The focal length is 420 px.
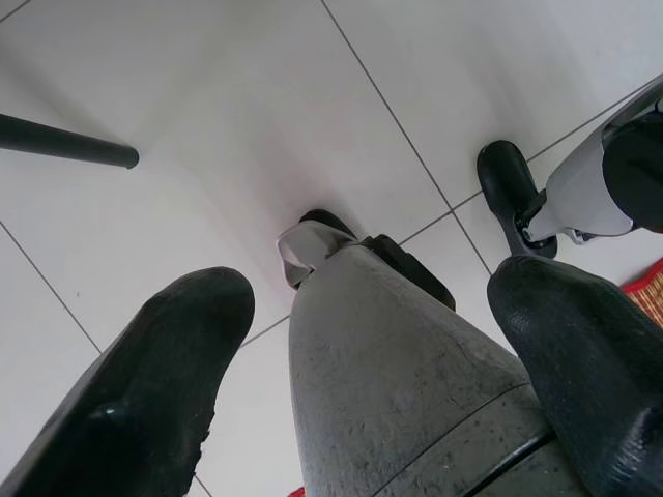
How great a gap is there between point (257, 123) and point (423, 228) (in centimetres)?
28.3

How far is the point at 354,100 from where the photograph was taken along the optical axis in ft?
1.93

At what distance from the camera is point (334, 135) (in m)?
0.60

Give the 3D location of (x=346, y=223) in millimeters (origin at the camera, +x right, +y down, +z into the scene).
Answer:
(14, -37, 620)

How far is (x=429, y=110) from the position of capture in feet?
1.97

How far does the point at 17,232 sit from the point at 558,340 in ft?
2.44

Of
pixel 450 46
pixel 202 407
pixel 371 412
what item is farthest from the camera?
pixel 450 46

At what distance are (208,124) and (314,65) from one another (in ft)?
0.55

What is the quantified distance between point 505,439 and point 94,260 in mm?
666

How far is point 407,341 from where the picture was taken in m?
0.12

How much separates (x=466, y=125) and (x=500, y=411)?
1.895 ft

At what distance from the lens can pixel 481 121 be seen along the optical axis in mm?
606

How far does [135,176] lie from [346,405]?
1.921 feet

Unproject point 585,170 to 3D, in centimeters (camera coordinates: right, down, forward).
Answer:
(20.7, -6.5, 35.1)

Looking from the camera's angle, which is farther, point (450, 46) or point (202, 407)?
point (450, 46)

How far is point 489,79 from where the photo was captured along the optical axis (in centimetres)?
59.4

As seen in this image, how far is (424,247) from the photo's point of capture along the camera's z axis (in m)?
0.64

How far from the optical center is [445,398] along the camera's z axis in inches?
3.91

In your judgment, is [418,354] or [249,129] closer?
[418,354]

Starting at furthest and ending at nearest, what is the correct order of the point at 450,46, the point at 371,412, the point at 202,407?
1. the point at 450,46
2. the point at 371,412
3. the point at 202,407

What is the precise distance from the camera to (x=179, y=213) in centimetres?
61.1

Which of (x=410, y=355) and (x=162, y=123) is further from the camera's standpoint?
(x=162, y=123)

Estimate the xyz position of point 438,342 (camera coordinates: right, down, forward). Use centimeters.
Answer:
(2.8, 2.6, 11.6)
